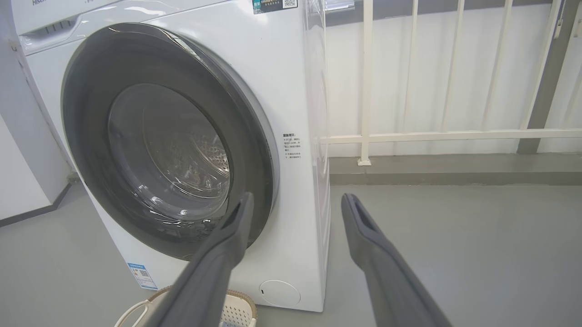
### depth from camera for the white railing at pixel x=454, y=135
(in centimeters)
Around 114.5 centimeters

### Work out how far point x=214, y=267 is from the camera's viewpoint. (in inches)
Around 2.8 inches

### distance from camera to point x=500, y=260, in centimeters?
Around 67.5 centimeters

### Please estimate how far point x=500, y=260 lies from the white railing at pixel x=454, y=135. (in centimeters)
Around 70.4 centimeters

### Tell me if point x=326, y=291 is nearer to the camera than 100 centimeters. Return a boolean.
True

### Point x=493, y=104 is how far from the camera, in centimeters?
Around 107.0 centimeters

